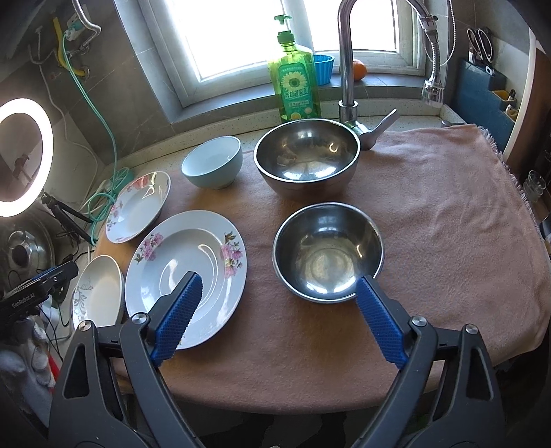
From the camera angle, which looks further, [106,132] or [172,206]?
[106,132]

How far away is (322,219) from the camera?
9.11 inches

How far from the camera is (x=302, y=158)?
0.993 ft

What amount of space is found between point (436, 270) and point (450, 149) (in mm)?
260

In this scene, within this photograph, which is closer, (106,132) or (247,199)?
(247,199)

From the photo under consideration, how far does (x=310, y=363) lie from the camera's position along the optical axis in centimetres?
18.1

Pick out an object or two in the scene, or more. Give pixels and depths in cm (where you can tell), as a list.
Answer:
- green dish soap bottle (296, 75): 32.5 cm
- tap (348, 68): 26.3 cm
- small steel bowl (327, 252): 23.5 cm
- pink-flower plate (193, 269)
- cloth (448, 213): 23.3 cm

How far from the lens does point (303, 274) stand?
22.8 centimetres

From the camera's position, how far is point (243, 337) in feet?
0.687

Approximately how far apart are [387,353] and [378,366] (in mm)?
149

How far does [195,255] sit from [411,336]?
278 mm

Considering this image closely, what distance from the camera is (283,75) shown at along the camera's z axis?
0.327m

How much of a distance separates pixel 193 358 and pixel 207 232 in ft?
0.559

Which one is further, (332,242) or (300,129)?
(300,129)

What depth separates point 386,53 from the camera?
1.413ft

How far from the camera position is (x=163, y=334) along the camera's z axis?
0.204 ft

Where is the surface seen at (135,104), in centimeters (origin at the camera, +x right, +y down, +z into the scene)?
(-38.0, -31.2, 42.0)

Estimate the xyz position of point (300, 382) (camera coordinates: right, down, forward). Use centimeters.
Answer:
(2.5, 16.7, 17.1)
